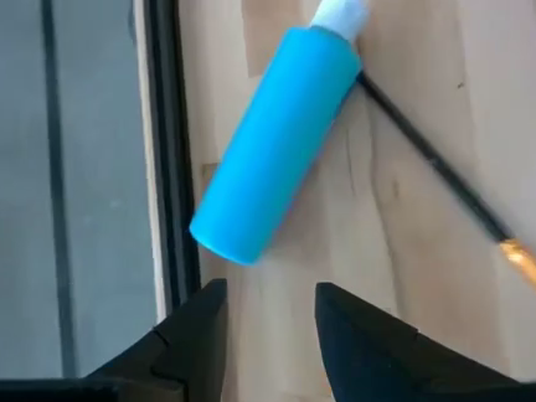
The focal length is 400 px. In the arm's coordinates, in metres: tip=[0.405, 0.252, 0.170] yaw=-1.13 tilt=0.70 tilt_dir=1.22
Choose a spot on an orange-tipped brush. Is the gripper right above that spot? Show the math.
Orange-tipped brush: at (468, 204)
Where the gripper would land: (382, 286)
Error right in the picture: about 0.048 m
Error up in the picture: about 0.044 m
Picture right, in the arm's axes = (cos(yaw), sin(yaw)) = (cos(-1.13), sin(-1.13)) = (0.427, -0.904)
Picture up, in the arm's axes = (-sin(yaw), cos(yaw)) = (0.904, 0.427)
Move = error right * picture right + error up * picture up = 0.048 * (0.427, -0.904) + 0.044 * (0.904, 0.427) = (0.060, -0.025) m
Goal = tip + move = (0.405, 0.252) + (0.060, -0.025) = (0.465, 0.227) m
Length of the move = sqrt(0.060^2 + (-0.025)^2) = 0.065 m
Lined up (within 0.02 m)? 0.065 >= 0.02, so no
